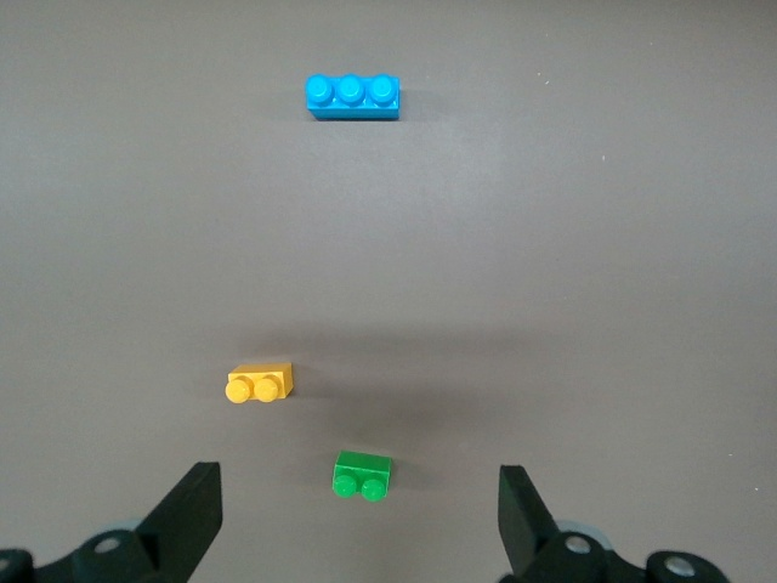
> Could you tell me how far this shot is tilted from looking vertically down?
About 7°.
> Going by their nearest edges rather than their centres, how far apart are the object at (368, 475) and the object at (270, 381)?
About 9.5 cm.
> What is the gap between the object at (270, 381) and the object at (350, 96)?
About 26.9 cm.
